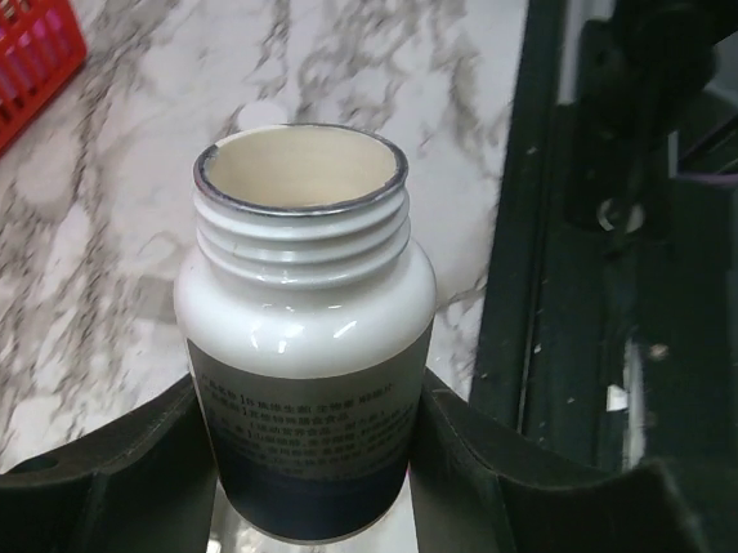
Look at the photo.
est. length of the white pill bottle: 8.9 cm
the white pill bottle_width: 4.3 cm
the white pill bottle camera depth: 7.8 cm
